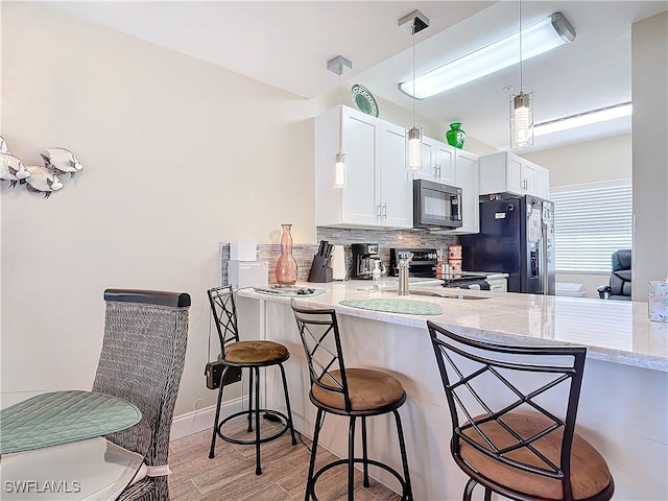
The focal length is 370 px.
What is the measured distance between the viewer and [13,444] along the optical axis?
35.7 inches

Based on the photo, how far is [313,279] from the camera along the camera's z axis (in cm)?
300

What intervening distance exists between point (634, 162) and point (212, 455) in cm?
336

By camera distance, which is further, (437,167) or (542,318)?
(437,167)

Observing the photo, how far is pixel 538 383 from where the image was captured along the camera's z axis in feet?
4.21

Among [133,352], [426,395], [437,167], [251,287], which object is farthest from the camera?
[437,167]

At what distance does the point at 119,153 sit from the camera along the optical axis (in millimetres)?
2162

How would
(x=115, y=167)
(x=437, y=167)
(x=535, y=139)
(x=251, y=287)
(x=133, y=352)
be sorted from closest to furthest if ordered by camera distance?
(x=133, y=352), (x=115, y=167), (x=251, y=287), (x=437, y=167), (x=535, y=139)

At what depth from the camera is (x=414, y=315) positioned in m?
1.42

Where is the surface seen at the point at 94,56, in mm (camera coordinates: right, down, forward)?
(-1349, -1090, 2078)

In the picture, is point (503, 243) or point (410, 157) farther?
point (503, 243)

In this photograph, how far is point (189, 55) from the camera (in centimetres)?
245

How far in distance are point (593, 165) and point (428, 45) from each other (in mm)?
4310

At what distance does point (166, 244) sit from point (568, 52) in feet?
11.3

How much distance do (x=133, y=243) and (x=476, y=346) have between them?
2036 mm

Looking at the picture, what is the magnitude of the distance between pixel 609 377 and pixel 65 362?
2.44 m

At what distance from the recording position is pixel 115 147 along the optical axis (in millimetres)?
2146

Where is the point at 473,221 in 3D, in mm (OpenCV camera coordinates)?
(1631, -336, 4320)

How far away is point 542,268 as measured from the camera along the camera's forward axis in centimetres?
438

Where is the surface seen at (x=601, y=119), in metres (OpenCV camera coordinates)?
(3.24, -1.59, 4.47)

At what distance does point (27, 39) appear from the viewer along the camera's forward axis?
187cm

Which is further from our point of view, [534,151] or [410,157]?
[534,151]

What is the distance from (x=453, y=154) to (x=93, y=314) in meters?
3.59
